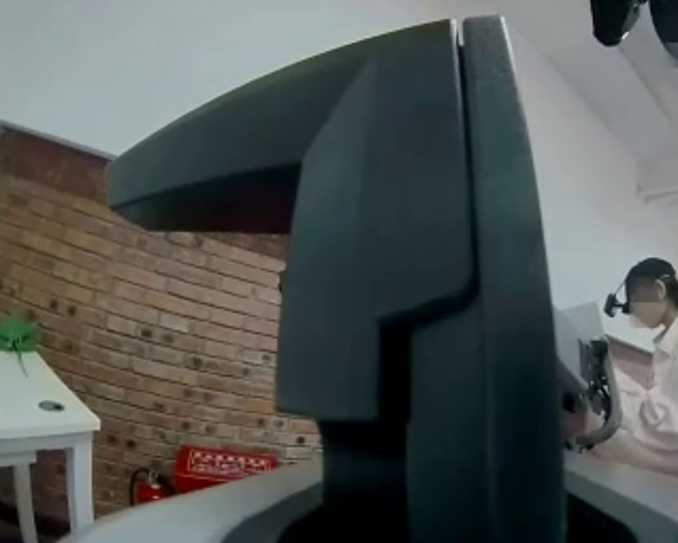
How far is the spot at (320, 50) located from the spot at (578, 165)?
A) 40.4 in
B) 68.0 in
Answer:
B
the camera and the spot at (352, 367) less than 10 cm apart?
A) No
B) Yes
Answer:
B
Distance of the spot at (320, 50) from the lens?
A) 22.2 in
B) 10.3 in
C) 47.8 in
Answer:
C
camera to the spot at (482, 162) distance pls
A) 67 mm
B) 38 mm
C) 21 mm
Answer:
A
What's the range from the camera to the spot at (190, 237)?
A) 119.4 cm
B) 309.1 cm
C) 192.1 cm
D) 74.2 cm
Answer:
A
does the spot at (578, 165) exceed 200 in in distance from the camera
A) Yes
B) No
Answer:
B
